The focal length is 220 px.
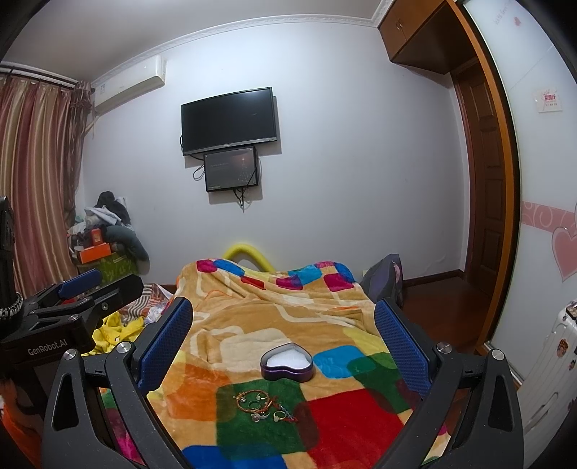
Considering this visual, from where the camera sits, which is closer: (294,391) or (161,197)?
(294,391)

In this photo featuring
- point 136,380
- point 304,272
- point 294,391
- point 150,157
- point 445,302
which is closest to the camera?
point 136,380

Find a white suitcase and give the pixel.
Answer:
[552, 361]

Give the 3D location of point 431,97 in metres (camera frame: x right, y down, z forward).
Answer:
(1.368, -1.286, 1.365)

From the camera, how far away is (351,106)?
1.448 metres

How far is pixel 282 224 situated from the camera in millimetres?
1670

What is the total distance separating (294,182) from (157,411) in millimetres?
1552

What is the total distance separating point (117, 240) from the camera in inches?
58.02

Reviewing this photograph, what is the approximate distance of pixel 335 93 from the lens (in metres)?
1.428

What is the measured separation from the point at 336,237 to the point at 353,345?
1.287m

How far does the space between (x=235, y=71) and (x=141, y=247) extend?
5.528 feet

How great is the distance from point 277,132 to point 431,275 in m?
1.846

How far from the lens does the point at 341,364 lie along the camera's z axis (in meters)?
0.386

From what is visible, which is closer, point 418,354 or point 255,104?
point 418,354

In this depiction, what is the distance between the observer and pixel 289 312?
60.0 centimetres

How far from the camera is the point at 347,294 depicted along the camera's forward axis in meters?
0.825

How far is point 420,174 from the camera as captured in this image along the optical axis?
153.9cm

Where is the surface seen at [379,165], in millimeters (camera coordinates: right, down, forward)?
(764, -571, 1541)
